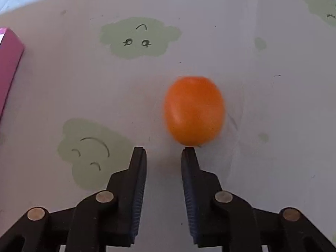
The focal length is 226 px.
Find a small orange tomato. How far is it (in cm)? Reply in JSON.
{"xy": [193, 110], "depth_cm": 11.4}
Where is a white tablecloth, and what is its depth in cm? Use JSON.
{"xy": [278, 28], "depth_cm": 16.1}
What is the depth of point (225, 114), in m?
0.138
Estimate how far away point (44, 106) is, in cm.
16.2
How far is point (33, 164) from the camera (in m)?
0.140
